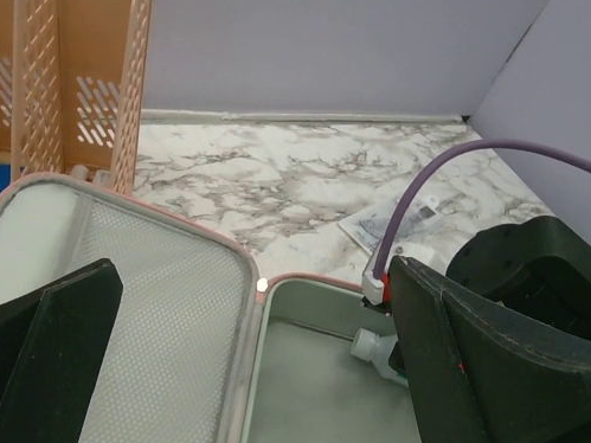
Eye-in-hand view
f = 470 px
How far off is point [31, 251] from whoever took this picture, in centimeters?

32.7 centimeters

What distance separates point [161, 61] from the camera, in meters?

0.642 meters

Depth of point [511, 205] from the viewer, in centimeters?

80.6 centimeters

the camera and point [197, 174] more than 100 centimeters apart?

nope

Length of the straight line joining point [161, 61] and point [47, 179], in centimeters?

33.4 centimeters

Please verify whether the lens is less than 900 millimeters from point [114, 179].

yep

